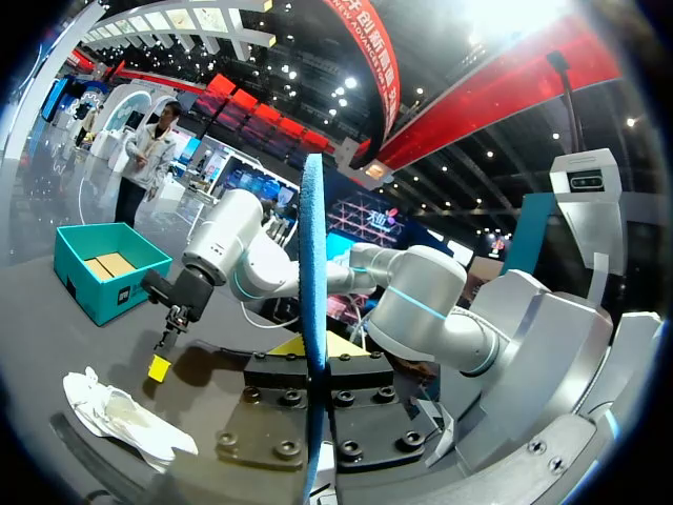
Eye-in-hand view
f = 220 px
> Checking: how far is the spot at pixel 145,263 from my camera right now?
645 millimeters
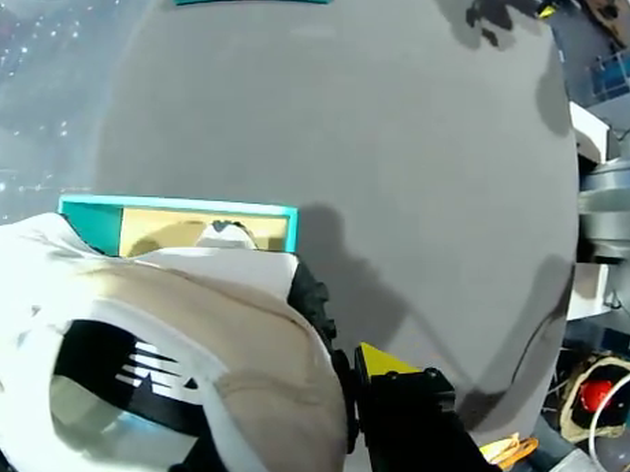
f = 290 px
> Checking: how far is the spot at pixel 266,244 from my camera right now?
397 millimeters
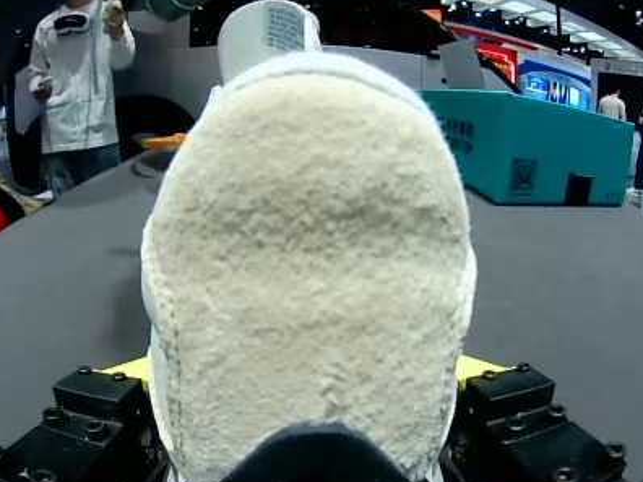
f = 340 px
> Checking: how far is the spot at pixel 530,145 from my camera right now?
363 millimeters
